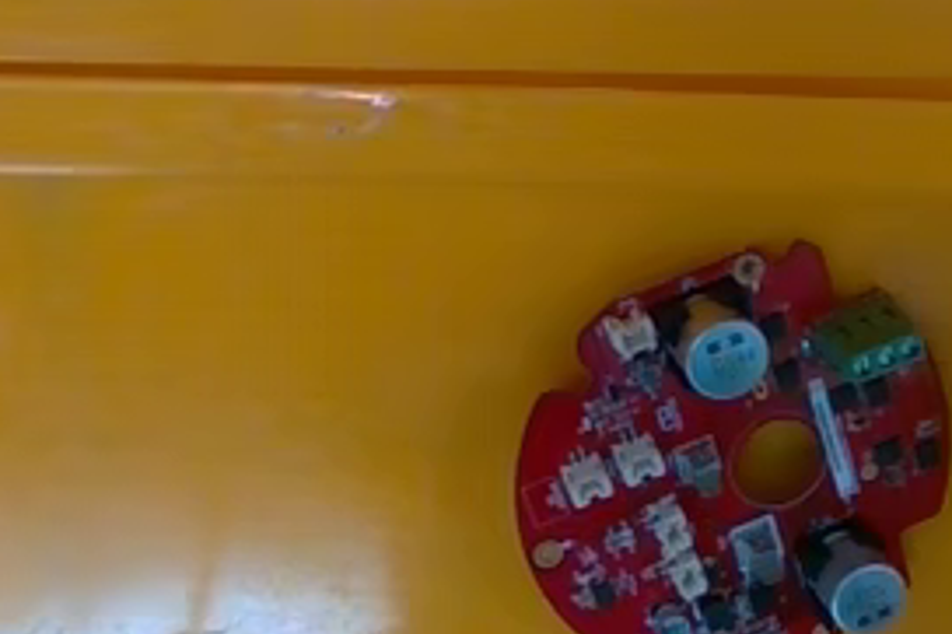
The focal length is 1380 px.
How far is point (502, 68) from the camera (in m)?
0.194
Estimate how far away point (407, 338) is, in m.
0.274
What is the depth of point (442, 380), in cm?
27.7
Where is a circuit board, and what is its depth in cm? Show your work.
Pixel: (649, 499)
Endpoints: (534, 566), (936, 376)
Apparent size = sqrt((936 - 534)^2 + (566 - 376)^2) = 445 px
True size ≈ 8.9 cm
Distance = focal length * true size / apparent size = 1380 * 8.9 / 445 = 27.6 cm
